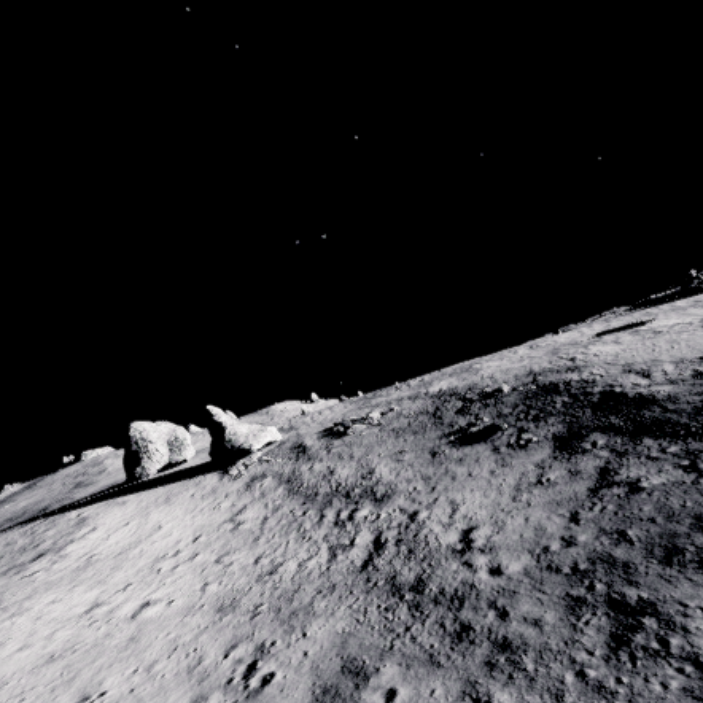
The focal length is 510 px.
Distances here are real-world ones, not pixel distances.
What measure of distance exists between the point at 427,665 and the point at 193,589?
15.3 m

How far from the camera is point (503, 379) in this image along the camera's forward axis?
45652mm

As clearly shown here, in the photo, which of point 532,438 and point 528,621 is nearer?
point 528,621

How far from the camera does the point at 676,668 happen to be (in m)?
9.12

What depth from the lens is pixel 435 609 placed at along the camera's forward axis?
1533cm

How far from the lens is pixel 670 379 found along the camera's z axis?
30.9m

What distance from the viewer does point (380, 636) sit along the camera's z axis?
14.5m

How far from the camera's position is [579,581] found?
45.8 ft

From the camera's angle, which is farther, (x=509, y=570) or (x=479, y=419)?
(x=479, y=419)

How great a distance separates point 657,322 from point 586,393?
88.7ft

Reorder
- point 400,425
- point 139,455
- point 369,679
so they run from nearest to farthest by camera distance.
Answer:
point 369,679 → point 400,425 → point 139,455

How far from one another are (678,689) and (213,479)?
39295 millimetres

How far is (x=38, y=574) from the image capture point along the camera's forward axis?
29247 mm

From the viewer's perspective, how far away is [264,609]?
1943cm

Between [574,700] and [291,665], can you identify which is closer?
[574,700]

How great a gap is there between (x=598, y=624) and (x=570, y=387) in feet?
89.0

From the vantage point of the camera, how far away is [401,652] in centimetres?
1319

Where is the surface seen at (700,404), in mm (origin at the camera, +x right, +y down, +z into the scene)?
(16512, 2701, 25095)

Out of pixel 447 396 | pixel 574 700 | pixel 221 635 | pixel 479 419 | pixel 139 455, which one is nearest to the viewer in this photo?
pixel 574 700

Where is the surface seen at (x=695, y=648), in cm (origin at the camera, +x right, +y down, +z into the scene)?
(640, 559, 954)

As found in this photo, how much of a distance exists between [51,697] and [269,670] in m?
7.86

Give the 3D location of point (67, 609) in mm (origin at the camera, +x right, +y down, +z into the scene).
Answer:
(-14018, 12835, 23527)

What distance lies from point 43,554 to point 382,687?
31.4 m
